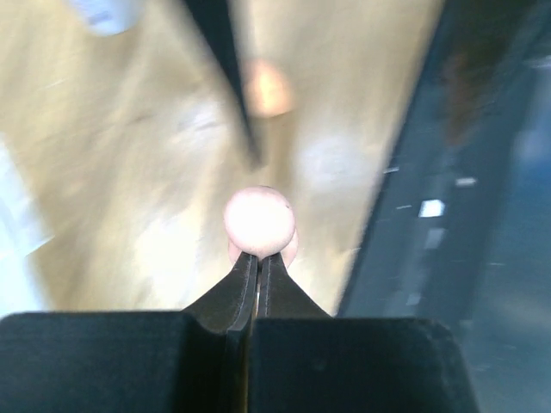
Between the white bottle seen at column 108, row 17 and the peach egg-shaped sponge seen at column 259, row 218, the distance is 24 centimeters.
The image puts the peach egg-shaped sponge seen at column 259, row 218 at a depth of 12 centimeters.
